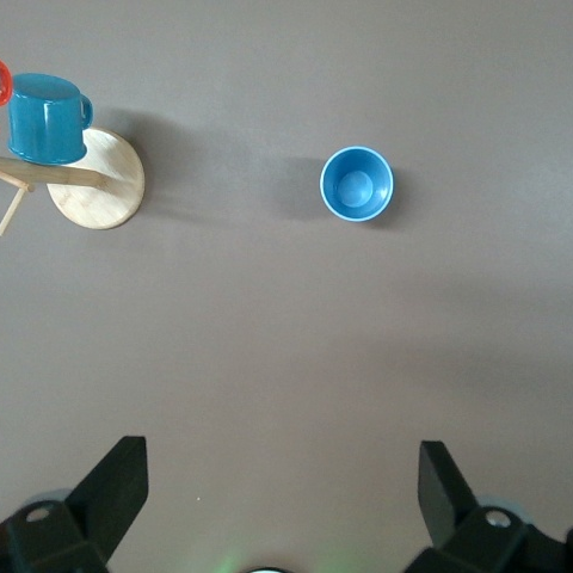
Which direction, left or right, aligns the end effector with the blue cup seen at [50, 114]?
=> Left.
Would the blue cup seen at [50, 114] remain out ahead of the end effector after it moves 20 centimeters forward? Reply YES or NO.
=> YES.
